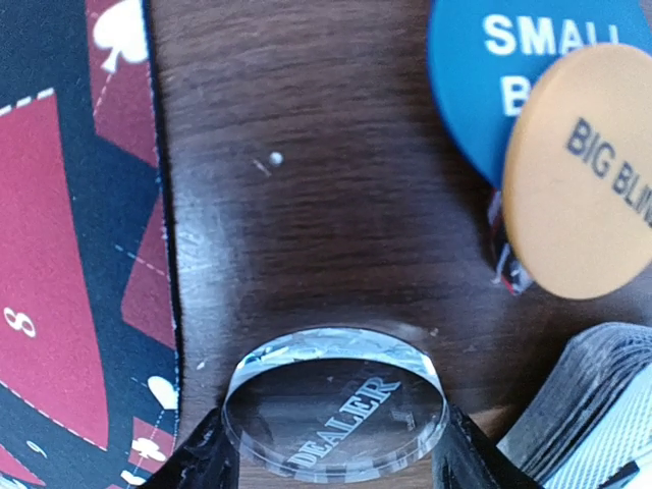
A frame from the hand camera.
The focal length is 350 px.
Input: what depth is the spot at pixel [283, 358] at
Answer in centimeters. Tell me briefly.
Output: 7.5 centimeters or so.
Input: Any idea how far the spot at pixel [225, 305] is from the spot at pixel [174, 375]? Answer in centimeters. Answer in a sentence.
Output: I get 2.9 centimeters.
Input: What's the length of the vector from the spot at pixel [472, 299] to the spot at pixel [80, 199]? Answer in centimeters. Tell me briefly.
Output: Just about 9.1 centimeters.
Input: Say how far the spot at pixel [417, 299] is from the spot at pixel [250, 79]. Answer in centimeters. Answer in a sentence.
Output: The distance is about 5.7 centimeters.
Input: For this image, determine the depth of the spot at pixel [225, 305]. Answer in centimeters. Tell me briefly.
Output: 7.5 centimeters.
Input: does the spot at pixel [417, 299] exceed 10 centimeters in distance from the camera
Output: No
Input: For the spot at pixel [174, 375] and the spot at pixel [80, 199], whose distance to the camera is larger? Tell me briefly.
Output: The spot at pixel [174, 375], I'd say.
